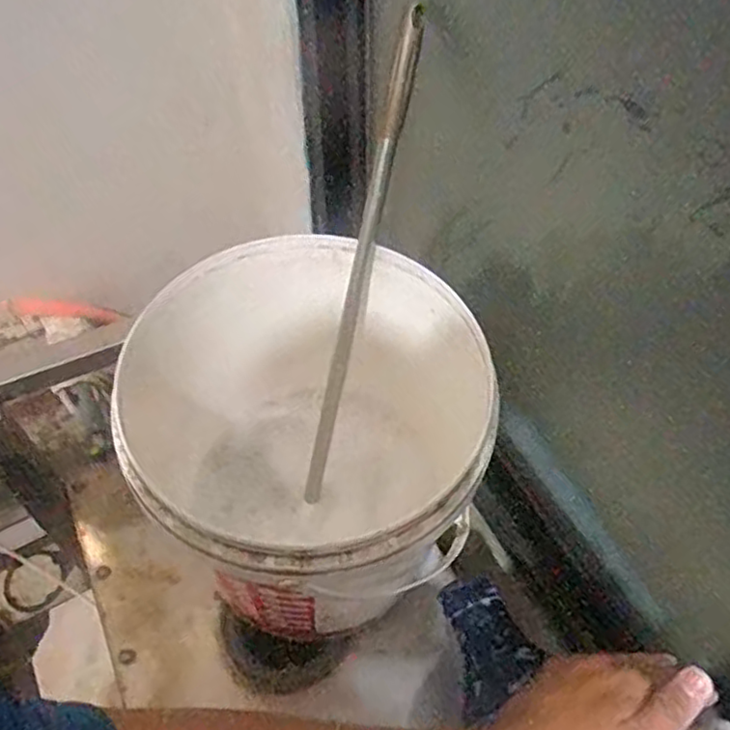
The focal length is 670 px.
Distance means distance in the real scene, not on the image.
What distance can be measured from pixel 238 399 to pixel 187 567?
0.200m

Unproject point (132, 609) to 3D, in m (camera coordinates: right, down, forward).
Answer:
(-0.247, 0.260, 0.713)

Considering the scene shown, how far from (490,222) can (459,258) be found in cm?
4.6

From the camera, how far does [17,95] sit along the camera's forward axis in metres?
0.743

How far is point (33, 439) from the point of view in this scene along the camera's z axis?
45.40 inches

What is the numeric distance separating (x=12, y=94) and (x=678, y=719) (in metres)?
0.838

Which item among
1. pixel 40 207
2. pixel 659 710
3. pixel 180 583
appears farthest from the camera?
pixel 40 207

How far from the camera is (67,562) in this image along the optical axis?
4.467ft

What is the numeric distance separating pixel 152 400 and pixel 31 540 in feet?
2.823

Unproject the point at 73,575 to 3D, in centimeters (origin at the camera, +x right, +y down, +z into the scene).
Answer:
(-59.1, 42.9, 136.3)

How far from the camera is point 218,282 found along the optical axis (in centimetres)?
60.8

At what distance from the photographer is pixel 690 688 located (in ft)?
1.273

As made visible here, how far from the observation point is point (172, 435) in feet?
2.343

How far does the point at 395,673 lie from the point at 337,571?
293mm

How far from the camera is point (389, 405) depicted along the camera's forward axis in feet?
2.404

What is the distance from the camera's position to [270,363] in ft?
2.312

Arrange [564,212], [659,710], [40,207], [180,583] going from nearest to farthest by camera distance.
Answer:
[659,710] → [564,212] → [180,583] → [40,207]

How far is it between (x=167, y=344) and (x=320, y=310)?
0.499 ft

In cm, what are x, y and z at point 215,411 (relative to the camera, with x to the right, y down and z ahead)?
(-16.0, 5.0, 71.8)

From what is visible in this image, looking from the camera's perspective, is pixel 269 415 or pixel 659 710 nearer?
pixel 659 710

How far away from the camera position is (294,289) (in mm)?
650

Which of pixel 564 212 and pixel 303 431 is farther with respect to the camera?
pixel 303 431

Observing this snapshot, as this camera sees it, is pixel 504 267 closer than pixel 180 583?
Yes
